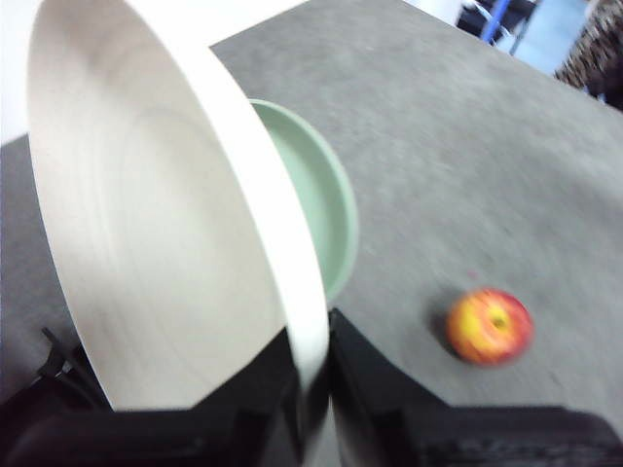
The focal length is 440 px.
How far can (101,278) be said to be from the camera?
227 mm

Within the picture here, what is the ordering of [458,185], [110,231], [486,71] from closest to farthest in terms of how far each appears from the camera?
[110,231] < [458,185] < [486,71]

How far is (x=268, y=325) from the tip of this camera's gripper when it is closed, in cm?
2.6

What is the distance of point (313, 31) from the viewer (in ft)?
2.55

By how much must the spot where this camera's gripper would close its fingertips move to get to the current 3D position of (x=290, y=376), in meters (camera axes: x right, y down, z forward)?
(-0.006, 0.002, -0.042)

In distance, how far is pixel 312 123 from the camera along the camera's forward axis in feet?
2.10

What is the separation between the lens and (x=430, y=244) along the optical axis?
21.04 inches

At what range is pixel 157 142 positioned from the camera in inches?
6.67

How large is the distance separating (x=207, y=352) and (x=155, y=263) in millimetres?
48

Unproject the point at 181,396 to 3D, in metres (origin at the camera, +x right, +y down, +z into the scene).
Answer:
(-0.062, 0.074, 0.201)

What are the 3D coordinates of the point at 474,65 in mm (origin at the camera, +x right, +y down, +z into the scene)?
(270, -292, 770)

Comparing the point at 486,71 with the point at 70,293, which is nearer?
the point at 70,293

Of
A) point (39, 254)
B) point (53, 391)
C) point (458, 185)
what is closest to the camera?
point (53, 391)

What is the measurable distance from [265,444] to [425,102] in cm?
69.2

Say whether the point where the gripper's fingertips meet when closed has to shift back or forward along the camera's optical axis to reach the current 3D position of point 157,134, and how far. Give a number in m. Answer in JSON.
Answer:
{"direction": "forward", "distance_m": 0.034}

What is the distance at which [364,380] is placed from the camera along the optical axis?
0.09 m

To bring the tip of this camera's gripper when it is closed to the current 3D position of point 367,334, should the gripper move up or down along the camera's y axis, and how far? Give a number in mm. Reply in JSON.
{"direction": "down", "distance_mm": 78}

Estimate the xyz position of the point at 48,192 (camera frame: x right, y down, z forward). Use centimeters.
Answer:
(-13.4, -2.1, 22.1)

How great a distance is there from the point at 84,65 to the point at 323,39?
0.66 metres

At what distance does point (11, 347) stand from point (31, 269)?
0.09 meters

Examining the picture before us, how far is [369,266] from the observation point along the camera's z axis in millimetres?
508

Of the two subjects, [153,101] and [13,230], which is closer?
[153,101]

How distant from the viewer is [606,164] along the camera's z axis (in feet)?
2.13

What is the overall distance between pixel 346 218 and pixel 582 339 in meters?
0.32

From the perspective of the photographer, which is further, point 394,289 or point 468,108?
point 468,108

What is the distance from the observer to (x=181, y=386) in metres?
0.20

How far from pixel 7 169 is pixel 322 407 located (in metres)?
0.58
